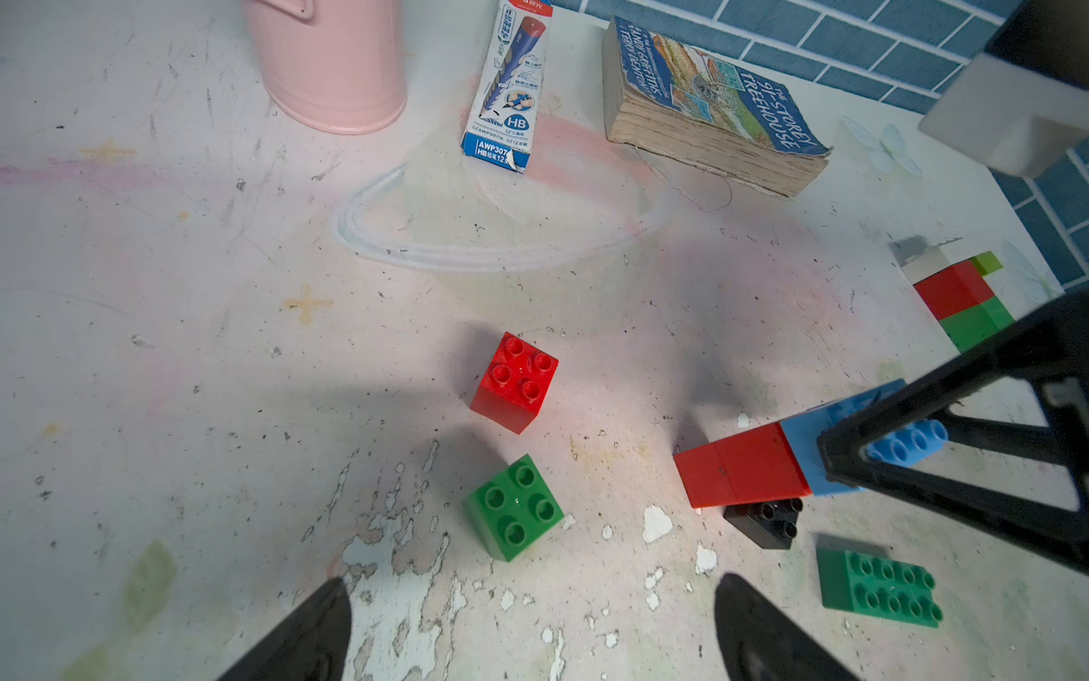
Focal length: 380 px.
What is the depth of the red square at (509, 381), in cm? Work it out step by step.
Physical size ≈ 3.1 cm
Edges: (487, 370), (544, 398)
Size in the image = √((544 − 487)² + (398 − 370)²) = 64 px
Depth = focal length × physical size / size in the image = 380 × 3.1 / 64 = 18.4 cm
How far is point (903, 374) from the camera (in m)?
0.330
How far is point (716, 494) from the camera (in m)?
0.209
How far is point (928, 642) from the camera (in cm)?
24.8
